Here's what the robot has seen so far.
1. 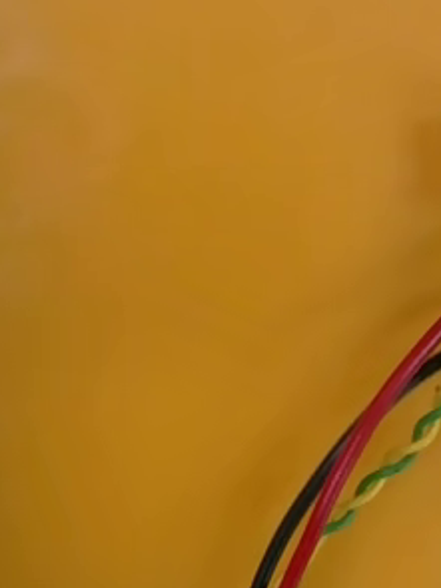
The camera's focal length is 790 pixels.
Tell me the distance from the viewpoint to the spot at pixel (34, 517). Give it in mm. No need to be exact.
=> about 95 mm
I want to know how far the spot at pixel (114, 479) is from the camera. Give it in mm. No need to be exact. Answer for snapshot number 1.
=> about 94 mm
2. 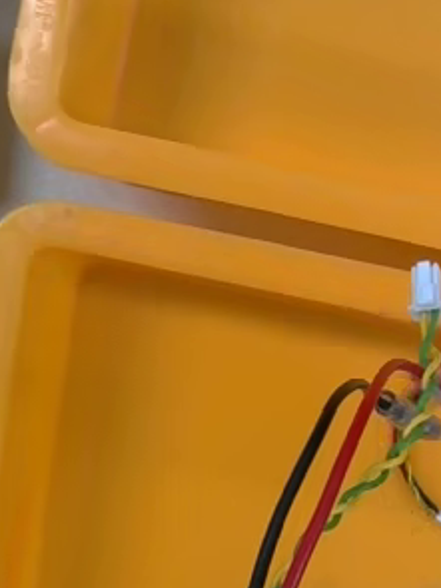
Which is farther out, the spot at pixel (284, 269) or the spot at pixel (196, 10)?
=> the spot at pixel (196, 10)
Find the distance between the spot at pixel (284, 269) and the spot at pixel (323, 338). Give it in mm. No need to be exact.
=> about 74 mm
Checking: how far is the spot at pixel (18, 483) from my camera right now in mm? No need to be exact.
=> about 296 mm
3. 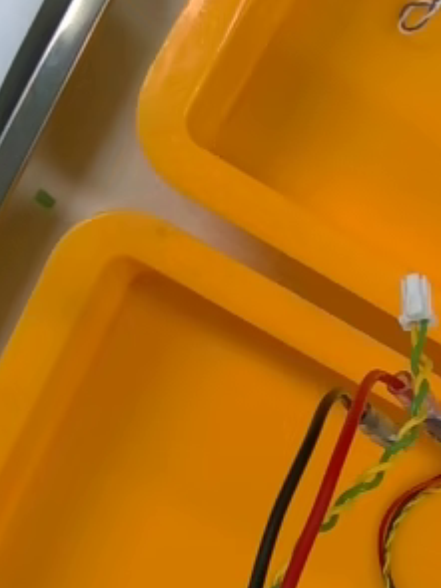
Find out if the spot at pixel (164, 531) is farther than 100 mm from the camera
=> yes
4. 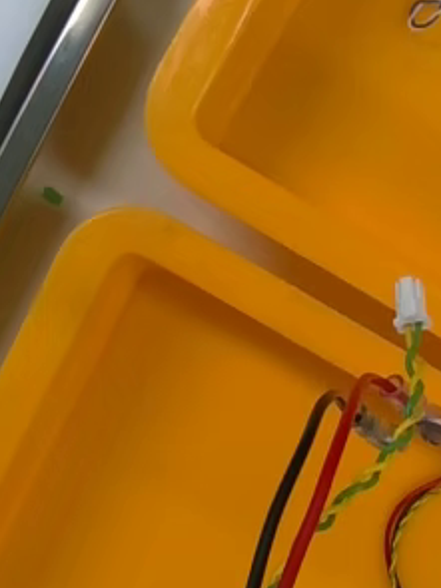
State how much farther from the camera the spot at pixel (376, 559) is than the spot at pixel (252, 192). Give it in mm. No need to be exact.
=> about 71 mm
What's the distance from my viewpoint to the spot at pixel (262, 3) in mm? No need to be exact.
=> about 252 mm
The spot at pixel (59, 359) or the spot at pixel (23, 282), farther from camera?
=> the spot at pixel (23, 282)
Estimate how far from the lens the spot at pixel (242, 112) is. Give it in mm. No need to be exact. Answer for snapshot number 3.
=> about 312 mm
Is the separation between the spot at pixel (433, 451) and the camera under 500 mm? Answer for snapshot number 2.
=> yes
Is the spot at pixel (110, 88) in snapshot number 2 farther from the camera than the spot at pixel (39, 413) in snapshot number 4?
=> yes
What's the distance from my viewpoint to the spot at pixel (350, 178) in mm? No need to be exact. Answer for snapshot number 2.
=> about 316 mm
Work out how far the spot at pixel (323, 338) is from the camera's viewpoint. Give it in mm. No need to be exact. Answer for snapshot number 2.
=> about 321 mm
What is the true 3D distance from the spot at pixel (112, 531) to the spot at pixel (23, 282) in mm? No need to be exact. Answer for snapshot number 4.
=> about 109 mm
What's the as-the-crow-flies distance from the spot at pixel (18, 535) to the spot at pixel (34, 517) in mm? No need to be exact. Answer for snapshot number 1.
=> about 3 mm
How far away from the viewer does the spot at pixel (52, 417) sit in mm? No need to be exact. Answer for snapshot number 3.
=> about 320 mm
